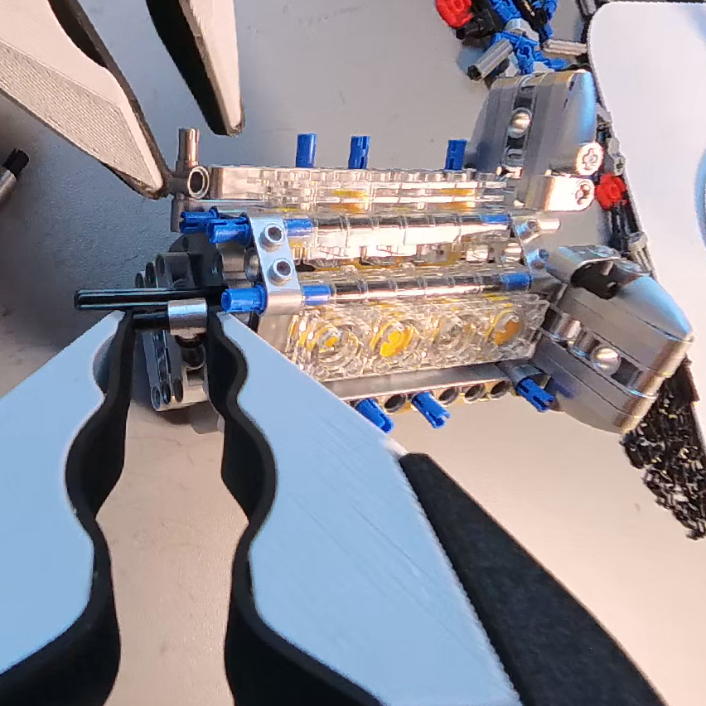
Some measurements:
camera to the spot at pixel (x=195, y=701) distance pls
No need to be exact. Use a full sentence.
=> The depth of the spot at pixel (x=195, y=701) is 18 centimeters.
Range to the spot at pixel (x=10, y=426)? No need to be exact. Use a full sentence.
=> Along the camera's viewing axis, the spot at pixel (x=10, y=426) is 9 centimeters out.
Is the spot at pixel (x=420, y=292) located more distant from the camera compared to the spot at pixel (x=659, y=451)? True or false?
=> False
How far does the camera sit from the spot at pixel (x=513, y=273)? No need to be exact. Use a full sentence.
=> The depth at the spot at pixel (x=513, y=273) is 18 centimeters.
depth of the spot at pixel (x=310, y=536)
No need to be exact. Use a full sentence.
=> The spot at pixel (x=310, y=536) appears at a camera distance of 8 centimeters.
Measure the spot at pixel (x=210, y=168) to the spot at pixel (x=10, y=426), straight line. No need to be exact. Reply in plain English.
=> Straight-line distance, the spot at pixel (x=210, y=168) to the spot at pixel (x=10, y=426): 9 centimeters.
What's the straight distance from the spot at pixel (x=195, y=701) over to the spot at pixel (x=513, y=273)? No need to be exact. Use a full sentence.
=> The spot at pixel (x=195, y=701) and the spot at pixel (x=513, y=273) are 14 centimeters apart.
What's the distance from my viewpoint to the spot at pixel (x=210, y=168)? No need to be exact. Use a full sentence.
=> Seen from the camera, the spot at pixel (x=210, y=168) lies at a depth of 16 centimeters.
